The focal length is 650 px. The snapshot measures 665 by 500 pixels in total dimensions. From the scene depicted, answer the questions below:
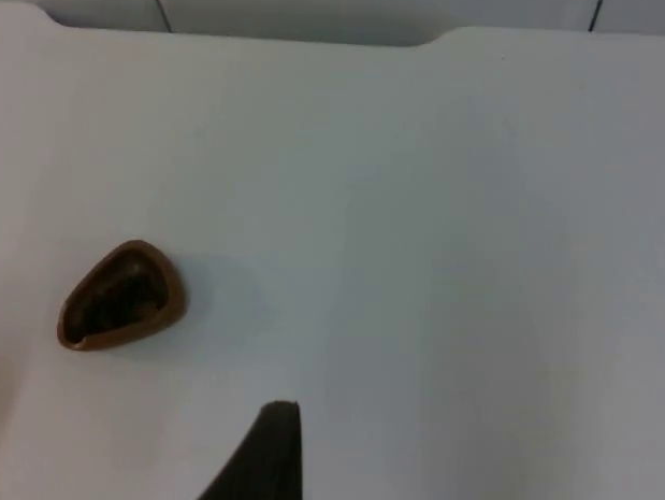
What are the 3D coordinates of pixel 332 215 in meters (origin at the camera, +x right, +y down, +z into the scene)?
(0.000, -0.028, 0.523)

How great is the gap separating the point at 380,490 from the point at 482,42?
0.39 metres

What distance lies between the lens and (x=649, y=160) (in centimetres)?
52.1

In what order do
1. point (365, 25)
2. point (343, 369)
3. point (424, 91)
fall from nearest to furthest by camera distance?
point (343, 369) < point (424, 91) < point (365, 25)

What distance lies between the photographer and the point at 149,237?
1.733 ft

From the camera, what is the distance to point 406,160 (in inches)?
21.29

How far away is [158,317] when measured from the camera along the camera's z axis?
467mm

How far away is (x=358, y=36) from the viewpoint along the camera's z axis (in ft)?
2.10

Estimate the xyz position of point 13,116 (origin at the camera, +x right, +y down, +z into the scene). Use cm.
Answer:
(-28.8, -12.0, 59.8)

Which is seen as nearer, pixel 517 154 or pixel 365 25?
pixel 517 154

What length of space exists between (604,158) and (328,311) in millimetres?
251

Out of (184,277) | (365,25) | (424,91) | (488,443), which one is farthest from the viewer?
(365,25)

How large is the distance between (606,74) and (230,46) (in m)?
0.33

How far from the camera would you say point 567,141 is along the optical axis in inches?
21.10

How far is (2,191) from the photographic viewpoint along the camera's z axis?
0.56 m

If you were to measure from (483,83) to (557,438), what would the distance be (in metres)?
0.30

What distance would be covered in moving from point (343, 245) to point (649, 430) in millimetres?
246

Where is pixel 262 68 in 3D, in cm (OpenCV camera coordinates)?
(-6.3, -16.4, 60.0)

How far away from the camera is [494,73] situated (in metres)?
0.57

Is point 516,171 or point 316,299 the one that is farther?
point 516,171

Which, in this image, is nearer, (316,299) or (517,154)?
(316,299)

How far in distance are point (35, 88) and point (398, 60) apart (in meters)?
0.33

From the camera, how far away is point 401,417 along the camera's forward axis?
44.5 cm
